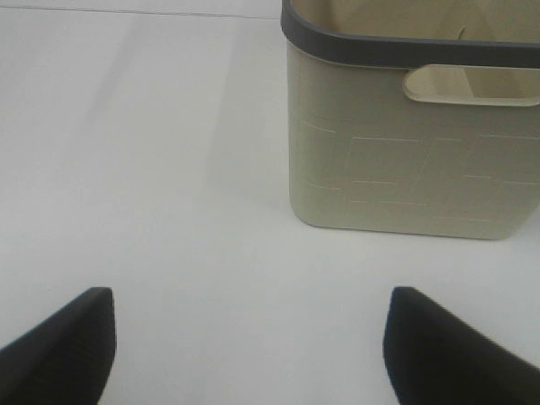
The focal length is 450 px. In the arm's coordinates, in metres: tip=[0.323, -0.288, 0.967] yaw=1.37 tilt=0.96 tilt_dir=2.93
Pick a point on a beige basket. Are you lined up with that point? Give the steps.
Beige basket: pixel (413, 146)
Going straight down, the gripper lands: below the image
Error right in the image: about 0.121 m
Error up in the image: about 0.172 m
Image right, in the arm's axes = (cos(yaw), sin(yaw)) = (cos(1.37), sin(1.37)) = (0.199, 0.980)
Image up, in the arm's axes = (-sin(yaw), cos(yaw)) = (-0.980, 0.199)
Move = error right * image right + error up * image up = 0.121 * (0.199, 0.980) + 0.172 * (-0.980, 0.199) = (-0.144, 0.153) m
Target = tip + move = (0.323, -0.288) + (-0.144, 0.153) = (0.179, -0.135) m
Distance to move = sqrt((-0.144)^2 + 0.153^2) = 0.210 m
Lined up (within 0.02 m)? 0.210 >= 0.02, so no
